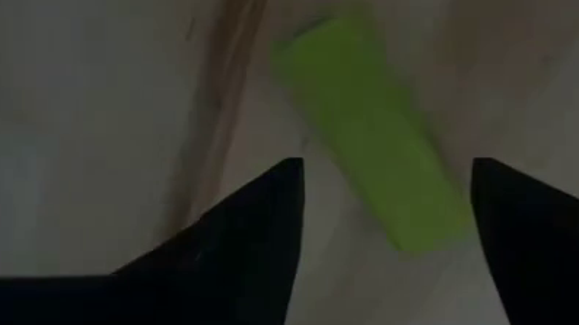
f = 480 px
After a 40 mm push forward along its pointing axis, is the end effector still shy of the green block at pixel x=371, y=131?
No
